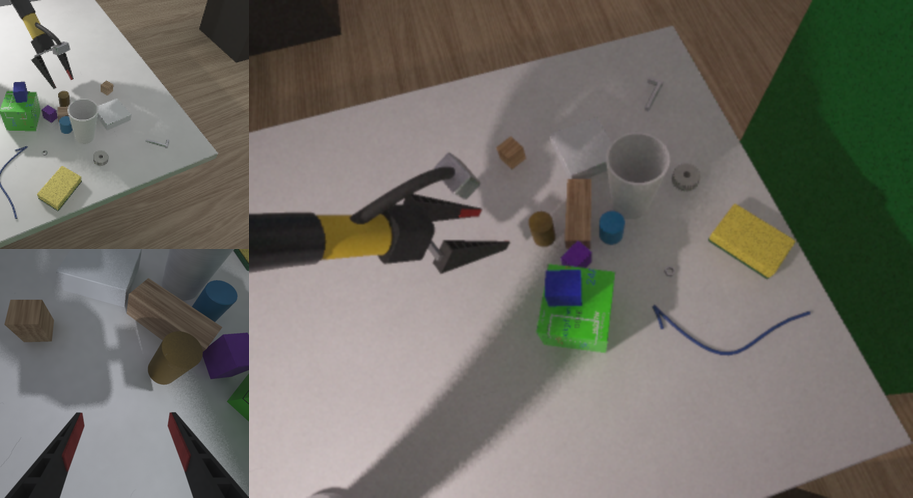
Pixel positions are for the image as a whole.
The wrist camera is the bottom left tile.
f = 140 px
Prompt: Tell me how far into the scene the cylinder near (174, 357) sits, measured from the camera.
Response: Around 0.107 m.

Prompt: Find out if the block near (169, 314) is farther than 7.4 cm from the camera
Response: Yes.

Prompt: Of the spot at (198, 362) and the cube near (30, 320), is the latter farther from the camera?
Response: Yes.

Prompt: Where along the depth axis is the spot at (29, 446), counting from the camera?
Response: Around 0.122 m.

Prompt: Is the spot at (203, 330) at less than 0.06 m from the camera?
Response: No.

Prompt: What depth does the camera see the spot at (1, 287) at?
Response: Around 0.178 m.

